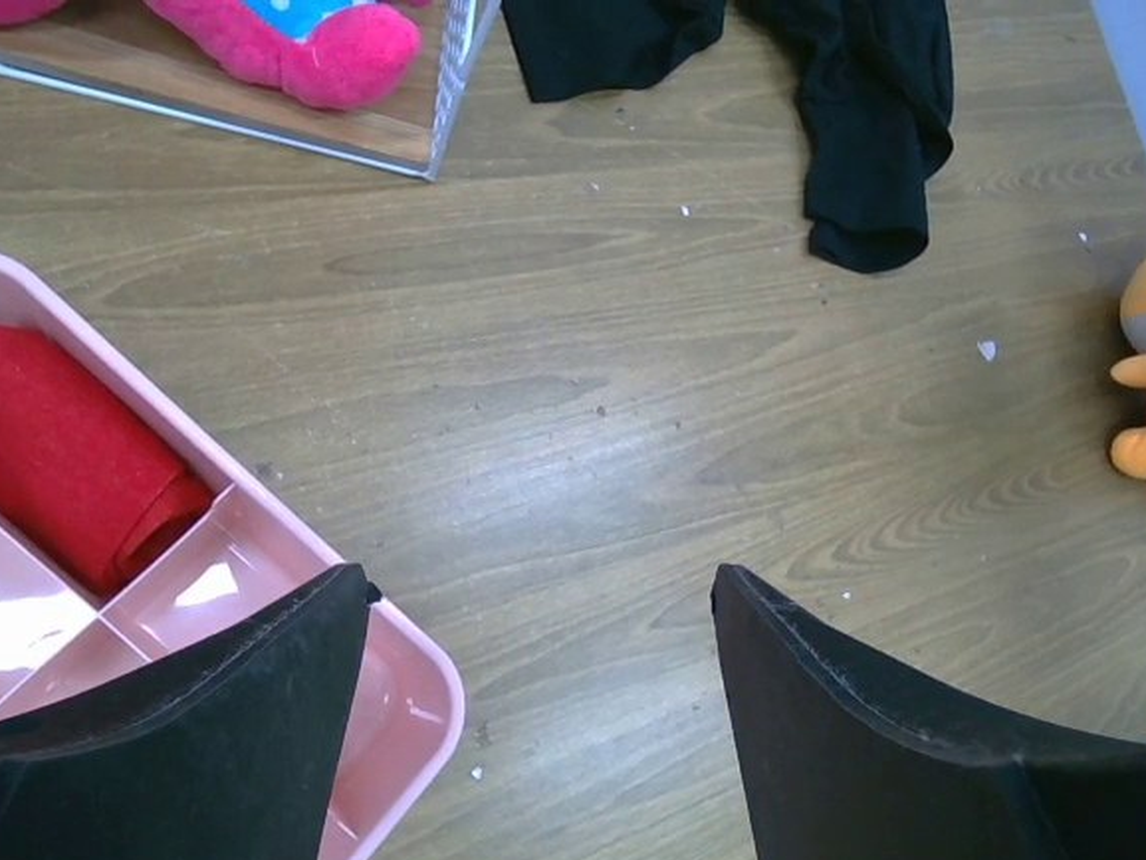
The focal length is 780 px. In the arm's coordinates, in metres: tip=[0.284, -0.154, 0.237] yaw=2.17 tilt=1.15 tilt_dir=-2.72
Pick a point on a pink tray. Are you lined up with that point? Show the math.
Pink tray: at (409, 684)
Spot straight below the gripper: (410, 626)
Offset right in the picture ≈ 0.008 m
Offset up in the picture ≈ -0.020 m
Picture right, in the arm's axes = (cos(yaw), sin(yaw)) = (cos(2.17), sin(2.17)) = (-0.564, 0.826)
Picture up, in the arm's axes = (-sin(yaw), cos(yaw)) = (-0.826, -0.564)
Move = offset right * picture right + offset up * picture up = 0.008 * (-0.564, 0.826) + (-0.020) * (-0.826, -0.564) = (0.012, 0.018) m
Target = tip + move = (0.284, -0.154) + (0.012, 0.018) = (0.296, -0.136) m
Distance to move = sqrt(0.012^2 + 0.018^2) = 0.022 m
Lined up (within 0.02 m)? 0.022 >= 0.02, so no
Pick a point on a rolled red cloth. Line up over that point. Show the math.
Rolled red cloth: at (70, 466)
Spot straight below the gripper: (410, 626)
Offset right in the picture ≈ -0.116 m
Offset up in the picture ≈ 0.052 m
Picture right, in the arm's axes = (cos(yaw), sin(yaw)) = (cos(2.17), sin(2.17)) = (-0.564, 0.826)
Picture up, in the arm's axes = (-sin(yaw), cos(yaw)) = (-0.826, -0.564)
Move = offset right * picture right + offset up * picture up = -0.116 * (-0.564, 0.826) + 0.052 * (-0.826, -0.564) = (0.022, -0.125) m
Target = tip + move = (0.284, -0.154) + (0.022, -0.125) = (0.306, -0.279) m
Distance to move = sqrt(0.022^2 + (-0.125)^2) = 0.127 m
Lined up already (within 0.02 m)? 0.127 >= 0.02, so no
